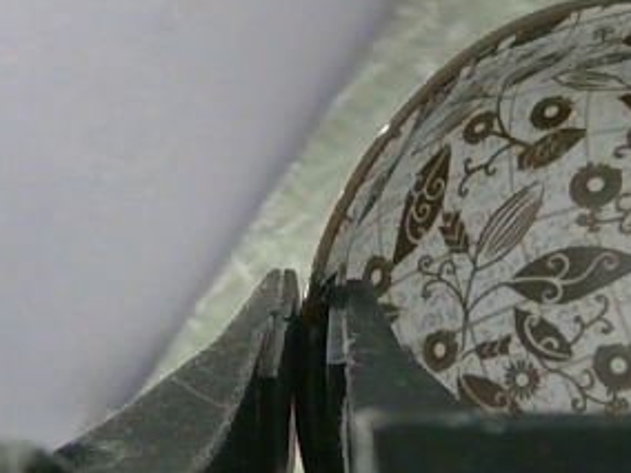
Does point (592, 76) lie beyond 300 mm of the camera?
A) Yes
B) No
B) No
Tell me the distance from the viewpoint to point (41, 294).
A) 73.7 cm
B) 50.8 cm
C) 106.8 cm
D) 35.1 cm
A) 73.7 cm
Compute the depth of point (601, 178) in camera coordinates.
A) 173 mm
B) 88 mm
A) 173 mm
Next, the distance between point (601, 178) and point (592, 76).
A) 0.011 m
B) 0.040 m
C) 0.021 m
C) 0.021 m
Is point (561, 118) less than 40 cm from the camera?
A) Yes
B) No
A) Yes
